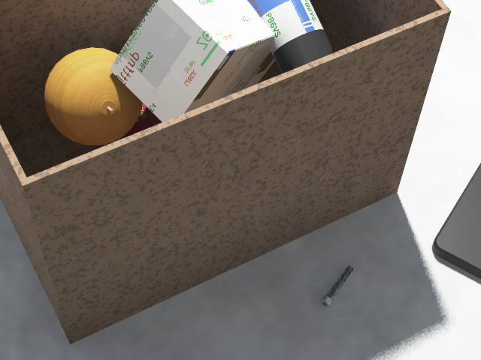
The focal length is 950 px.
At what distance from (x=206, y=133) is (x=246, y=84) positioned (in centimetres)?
16.0

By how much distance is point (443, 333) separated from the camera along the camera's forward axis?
73.7 centimetres

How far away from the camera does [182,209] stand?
0.65 m

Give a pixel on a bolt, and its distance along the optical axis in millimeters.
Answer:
[336,287], 748 millimeters

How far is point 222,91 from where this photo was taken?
707 millimetres

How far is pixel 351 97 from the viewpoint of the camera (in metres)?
0.65

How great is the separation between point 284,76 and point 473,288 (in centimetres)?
27.7

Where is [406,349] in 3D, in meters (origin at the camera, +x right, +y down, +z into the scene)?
(0.127, 0.130, 0.729)

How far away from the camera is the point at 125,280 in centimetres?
68.9

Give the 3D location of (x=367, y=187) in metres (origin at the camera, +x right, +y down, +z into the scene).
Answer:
(0.103, 0.006, 0.772)

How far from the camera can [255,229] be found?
0.73 m

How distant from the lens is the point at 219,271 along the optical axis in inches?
29.77

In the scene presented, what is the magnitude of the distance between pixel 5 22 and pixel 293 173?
24.4 centimetres

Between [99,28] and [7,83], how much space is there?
0.283ft

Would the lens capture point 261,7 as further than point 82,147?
No

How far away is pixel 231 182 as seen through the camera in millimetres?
657

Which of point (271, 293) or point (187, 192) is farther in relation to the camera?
point (271, 293)

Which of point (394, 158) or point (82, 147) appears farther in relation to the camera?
point (82, 147)
